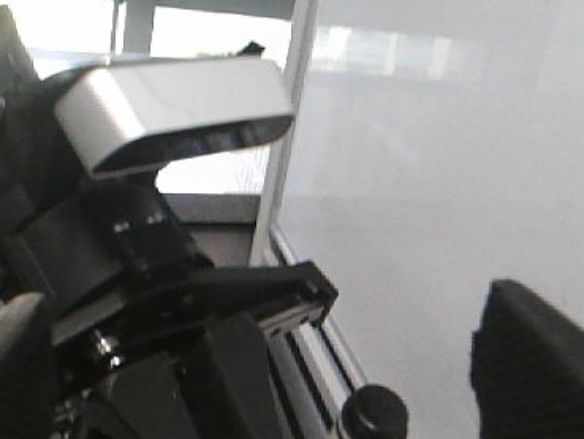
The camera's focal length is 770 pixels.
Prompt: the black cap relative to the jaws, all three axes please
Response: To get to the black cap: 2.0 cm right, 3.8 cm down and 2.8 cm forward.

